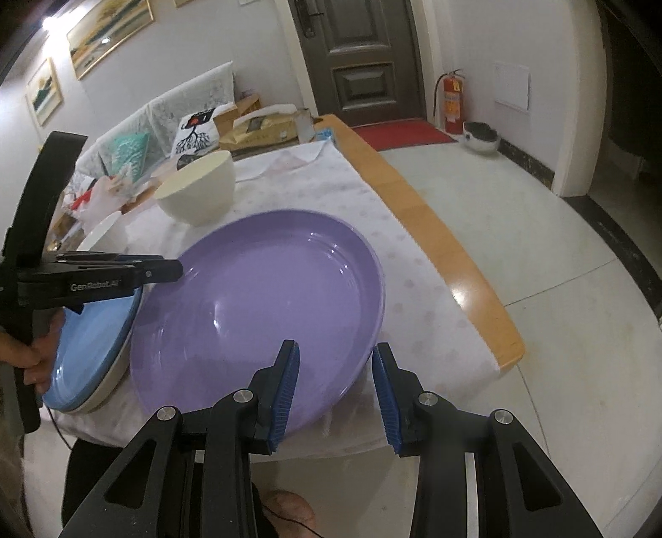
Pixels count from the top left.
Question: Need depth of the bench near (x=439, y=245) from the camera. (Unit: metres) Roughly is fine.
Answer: 0.20 metres, roughly.

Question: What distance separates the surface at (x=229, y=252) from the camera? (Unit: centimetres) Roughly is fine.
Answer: The camera is 23 centimetres from the surface at (x=229, y=252).

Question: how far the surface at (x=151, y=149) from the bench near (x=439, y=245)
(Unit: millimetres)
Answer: About 1927 millimetres apart.

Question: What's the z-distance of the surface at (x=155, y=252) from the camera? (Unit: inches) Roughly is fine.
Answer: 12 inches or so.

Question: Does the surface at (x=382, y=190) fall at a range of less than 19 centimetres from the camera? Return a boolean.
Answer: False

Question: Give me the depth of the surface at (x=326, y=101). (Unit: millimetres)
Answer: 1697 millimetres, roughly.

